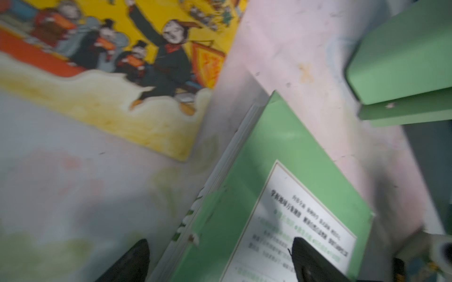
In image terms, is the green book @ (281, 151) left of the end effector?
No.
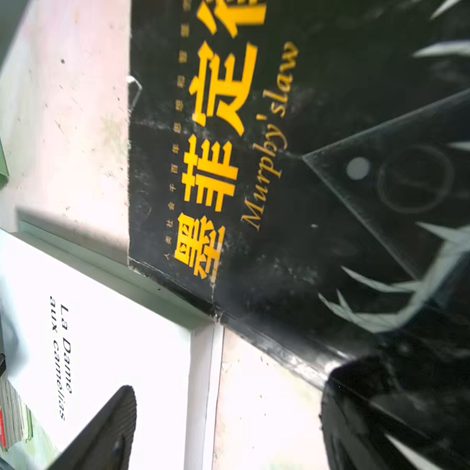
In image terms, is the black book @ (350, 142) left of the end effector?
No.
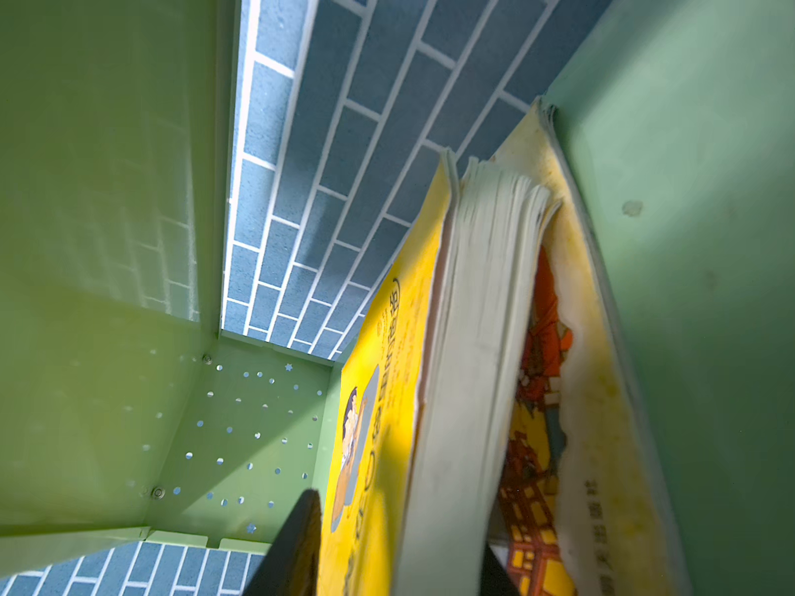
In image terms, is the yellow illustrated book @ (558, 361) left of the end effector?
No.
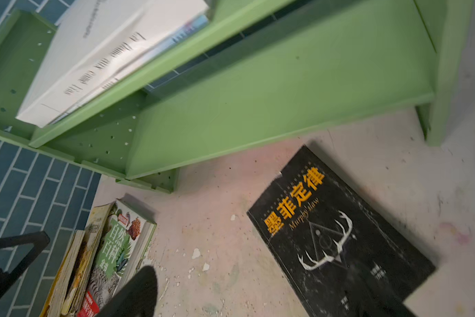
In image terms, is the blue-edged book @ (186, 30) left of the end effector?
Yes.
